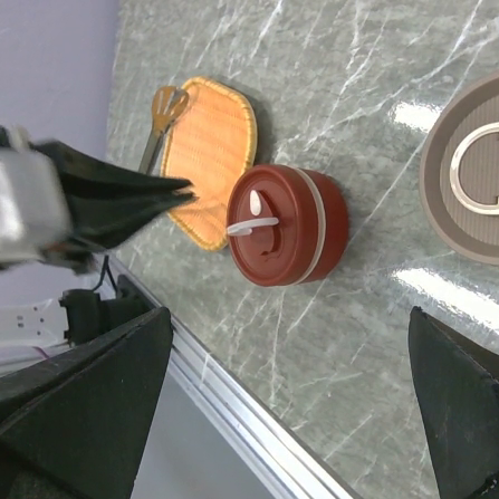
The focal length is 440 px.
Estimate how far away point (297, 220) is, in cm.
37.9
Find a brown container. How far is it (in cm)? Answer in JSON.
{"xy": [288, 220], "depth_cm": 39.0}
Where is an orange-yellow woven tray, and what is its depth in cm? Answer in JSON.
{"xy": [211, 142], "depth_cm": 57.3}
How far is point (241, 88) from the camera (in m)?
0.534
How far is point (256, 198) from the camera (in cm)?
41.2
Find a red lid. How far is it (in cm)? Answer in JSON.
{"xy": [274, 256], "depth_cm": 40.6}
